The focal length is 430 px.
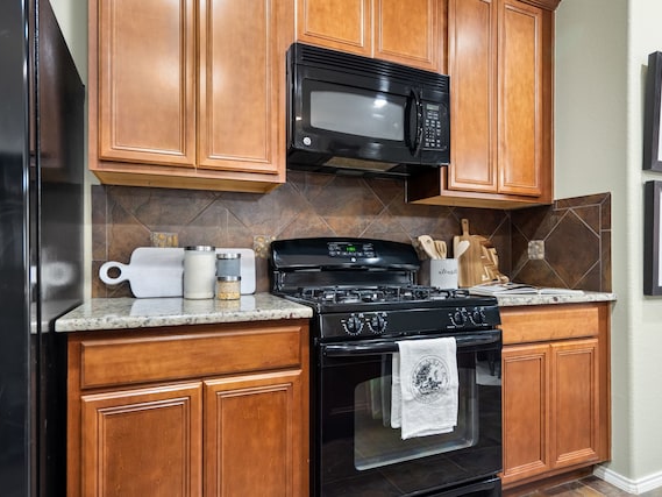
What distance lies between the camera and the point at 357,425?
1471mm

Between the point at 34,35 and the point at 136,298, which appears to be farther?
the point at 136,298

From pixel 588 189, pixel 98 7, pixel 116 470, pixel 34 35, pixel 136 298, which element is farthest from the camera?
pixel 588 189

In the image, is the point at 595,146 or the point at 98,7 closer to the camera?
the point at 98,7

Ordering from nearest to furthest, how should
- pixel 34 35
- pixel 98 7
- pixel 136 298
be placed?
1. pixel 34 35
2. pixel 98 7
3. pixel 136 298

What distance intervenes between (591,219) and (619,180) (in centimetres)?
22

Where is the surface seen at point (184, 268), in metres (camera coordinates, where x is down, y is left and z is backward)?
(0.08, 0.60, -1.79)

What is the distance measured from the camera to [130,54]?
155 cm

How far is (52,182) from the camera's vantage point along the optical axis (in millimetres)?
1221

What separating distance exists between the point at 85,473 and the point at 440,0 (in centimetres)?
230

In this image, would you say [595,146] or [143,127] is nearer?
[143,127]

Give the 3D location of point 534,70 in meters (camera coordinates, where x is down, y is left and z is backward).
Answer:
(-0.95, -1.09, -2.25)

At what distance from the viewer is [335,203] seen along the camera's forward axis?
2161 mm

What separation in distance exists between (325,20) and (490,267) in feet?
5.02

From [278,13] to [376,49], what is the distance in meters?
0.44

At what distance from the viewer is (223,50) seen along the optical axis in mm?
1652

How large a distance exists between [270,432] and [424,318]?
0.65 metres

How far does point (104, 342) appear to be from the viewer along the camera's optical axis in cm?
122

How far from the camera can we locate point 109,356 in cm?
123

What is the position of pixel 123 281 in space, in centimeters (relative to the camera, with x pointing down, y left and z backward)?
(13, 85, -179)

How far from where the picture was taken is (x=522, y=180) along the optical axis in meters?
2.23

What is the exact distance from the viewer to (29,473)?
98 centimetres

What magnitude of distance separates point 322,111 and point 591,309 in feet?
4.99
